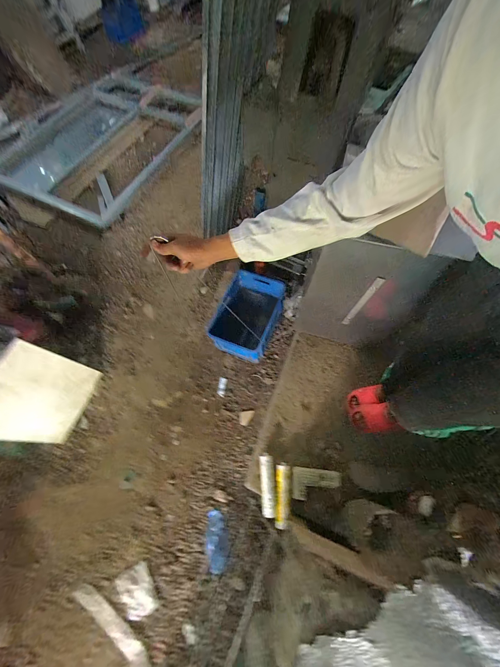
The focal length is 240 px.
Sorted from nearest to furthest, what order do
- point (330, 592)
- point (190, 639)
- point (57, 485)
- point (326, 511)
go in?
point (330, 592) → point (326, 511) → point (190, 639) → point (57, 485)

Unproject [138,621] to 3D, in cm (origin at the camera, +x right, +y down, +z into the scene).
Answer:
(-53.9, 139.7, 117.4)

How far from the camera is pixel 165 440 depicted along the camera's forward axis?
149.5 centimetres

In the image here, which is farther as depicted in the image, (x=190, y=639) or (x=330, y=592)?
(x=190, y=639)

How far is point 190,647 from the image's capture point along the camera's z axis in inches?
44.32

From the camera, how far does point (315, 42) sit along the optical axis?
0.879 ft

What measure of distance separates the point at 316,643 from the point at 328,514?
1.670 ft

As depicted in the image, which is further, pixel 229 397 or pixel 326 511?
pixel 229 397

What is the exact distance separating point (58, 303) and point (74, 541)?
1.440 meters

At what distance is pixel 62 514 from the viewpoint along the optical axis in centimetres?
136.0

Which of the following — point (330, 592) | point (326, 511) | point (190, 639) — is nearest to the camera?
point (330, 592)

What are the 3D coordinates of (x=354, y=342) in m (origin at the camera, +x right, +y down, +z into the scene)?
(0.555, 0.048, 1.281)

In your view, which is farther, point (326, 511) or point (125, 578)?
point (125, 578)

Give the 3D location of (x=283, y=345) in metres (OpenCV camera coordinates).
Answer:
(0.233, 0.085, 1.683)

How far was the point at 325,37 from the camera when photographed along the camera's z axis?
0.271 metres

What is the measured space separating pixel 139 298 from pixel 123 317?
187 millimetres

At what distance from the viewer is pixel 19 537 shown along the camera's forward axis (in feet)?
4.330

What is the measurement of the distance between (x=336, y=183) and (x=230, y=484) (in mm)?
1499

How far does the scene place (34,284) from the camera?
1.625 meters

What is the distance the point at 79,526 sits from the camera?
1.339 metres

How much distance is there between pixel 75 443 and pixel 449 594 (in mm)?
1799

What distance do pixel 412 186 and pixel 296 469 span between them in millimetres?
1048

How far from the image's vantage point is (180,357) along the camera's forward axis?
1728mm
